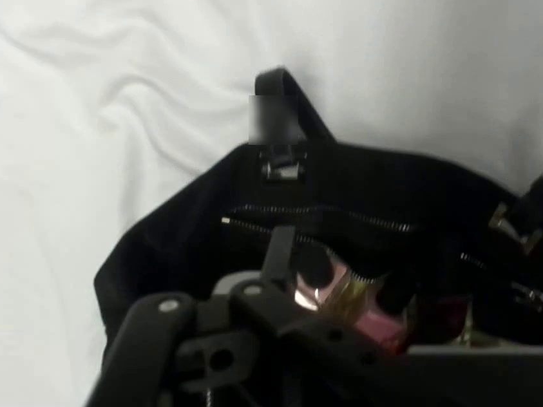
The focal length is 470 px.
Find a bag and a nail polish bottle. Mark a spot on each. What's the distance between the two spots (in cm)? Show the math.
Bag: at (400, 209), depth ≈ 26.2 cm
Nail polish bottle: at (382, 322), depth ≈ 27.8 cm
Gap in the image plane ≈ 6.8 cm
Depth gap = 27.8 - 26.2 = 1.6 cm
Distance = √(gap in the image plane² + depth gap²) = √(6.8² + 1.6²) = 7.0 cm
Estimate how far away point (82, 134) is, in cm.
35.6
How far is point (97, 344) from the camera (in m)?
0.382
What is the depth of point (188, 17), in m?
0.328
